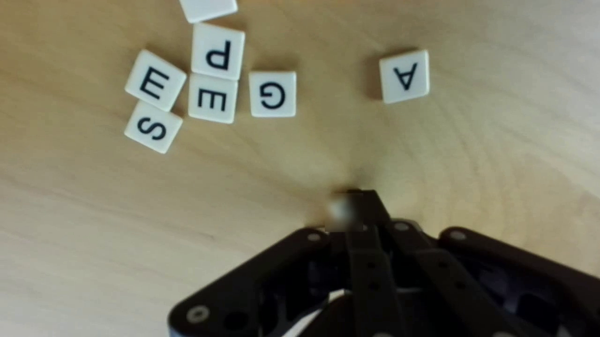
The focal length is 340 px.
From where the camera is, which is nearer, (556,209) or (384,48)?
(384,48)

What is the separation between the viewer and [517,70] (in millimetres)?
144

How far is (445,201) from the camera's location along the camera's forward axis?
17.8cm

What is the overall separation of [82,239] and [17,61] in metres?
0.091

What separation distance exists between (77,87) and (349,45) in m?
0.111

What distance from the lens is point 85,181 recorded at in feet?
0.531

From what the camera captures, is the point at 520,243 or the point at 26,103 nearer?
the point at 26,103

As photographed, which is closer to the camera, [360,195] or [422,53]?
[422,53]

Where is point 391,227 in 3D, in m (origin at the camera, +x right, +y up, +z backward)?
(0.033, -0.021, -0.129)

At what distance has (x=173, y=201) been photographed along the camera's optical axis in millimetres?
170

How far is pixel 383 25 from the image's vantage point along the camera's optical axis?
0.435 ft

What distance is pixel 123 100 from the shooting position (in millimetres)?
143

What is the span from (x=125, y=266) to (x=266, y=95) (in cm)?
12.9

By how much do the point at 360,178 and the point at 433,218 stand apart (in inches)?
1.94

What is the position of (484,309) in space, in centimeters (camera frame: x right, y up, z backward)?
(4.1, -3.1, -7.8)

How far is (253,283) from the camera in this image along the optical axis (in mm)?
96

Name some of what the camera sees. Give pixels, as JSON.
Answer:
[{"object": "blurred whitish tile", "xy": [341, 209]}]

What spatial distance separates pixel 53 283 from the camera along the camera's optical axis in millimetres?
196
